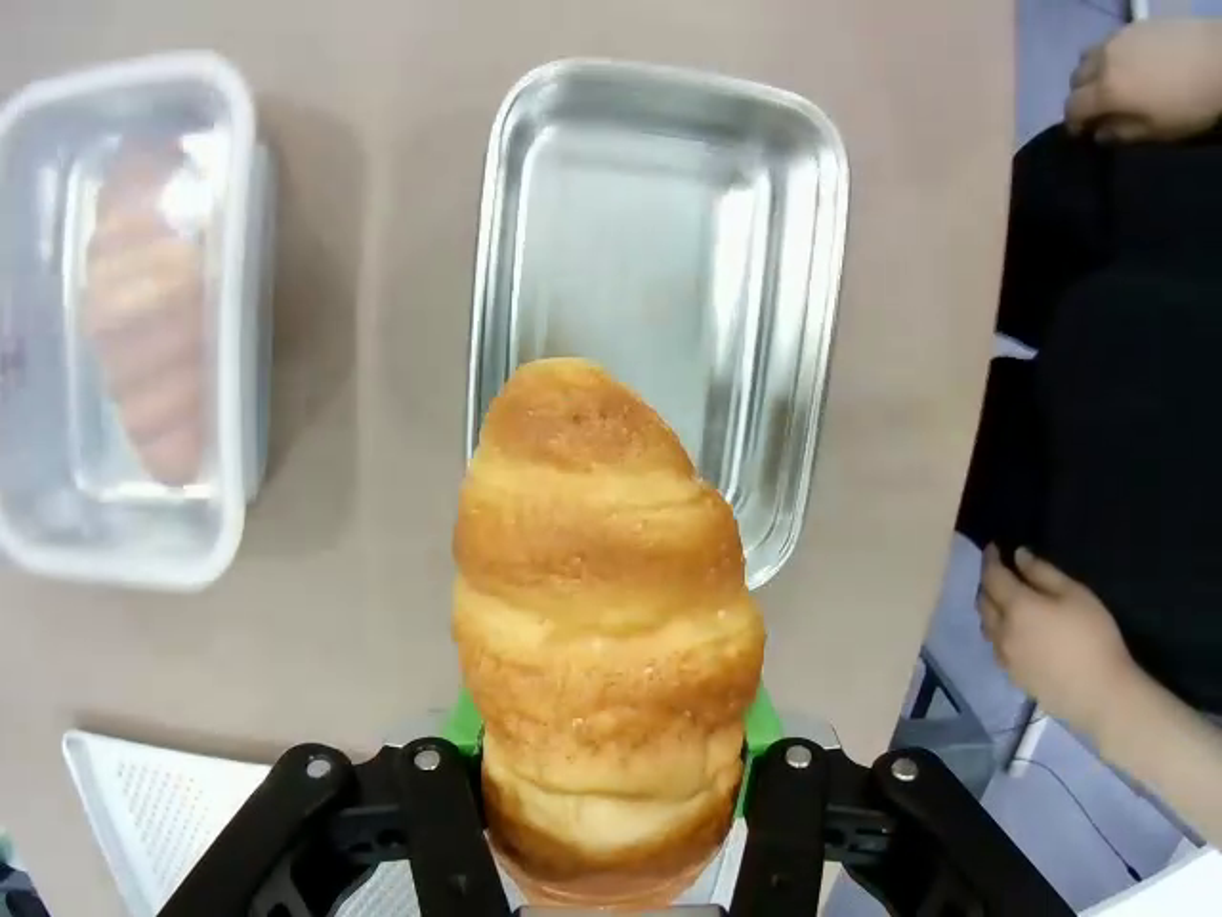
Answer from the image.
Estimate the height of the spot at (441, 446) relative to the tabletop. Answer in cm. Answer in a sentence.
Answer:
Its height is 0.0 cm.
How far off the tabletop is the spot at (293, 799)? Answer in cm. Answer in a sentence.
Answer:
It's 21.0 cm up.
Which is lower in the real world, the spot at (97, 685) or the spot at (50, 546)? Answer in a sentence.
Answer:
It's the spot at (97, 685).
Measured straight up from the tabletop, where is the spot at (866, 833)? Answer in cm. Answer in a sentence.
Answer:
It's 22.0 cm up.
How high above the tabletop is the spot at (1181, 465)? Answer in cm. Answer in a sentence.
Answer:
Its height is 6.3 cm.
